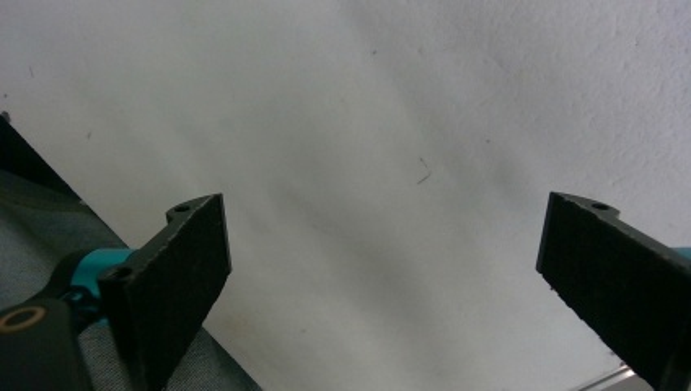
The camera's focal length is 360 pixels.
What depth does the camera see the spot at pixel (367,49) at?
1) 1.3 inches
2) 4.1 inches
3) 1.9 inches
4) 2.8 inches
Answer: 2)
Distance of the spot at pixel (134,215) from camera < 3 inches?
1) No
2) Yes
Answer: 1)
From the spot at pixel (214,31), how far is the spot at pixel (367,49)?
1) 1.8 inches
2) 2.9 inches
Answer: 1)
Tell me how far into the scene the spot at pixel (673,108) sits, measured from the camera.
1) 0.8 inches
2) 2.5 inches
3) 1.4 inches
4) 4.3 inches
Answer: 4)
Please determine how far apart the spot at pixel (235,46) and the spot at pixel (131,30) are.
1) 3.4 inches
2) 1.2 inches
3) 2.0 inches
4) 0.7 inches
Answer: 2)
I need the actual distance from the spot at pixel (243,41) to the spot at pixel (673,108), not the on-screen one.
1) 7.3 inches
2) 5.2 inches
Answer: 2)
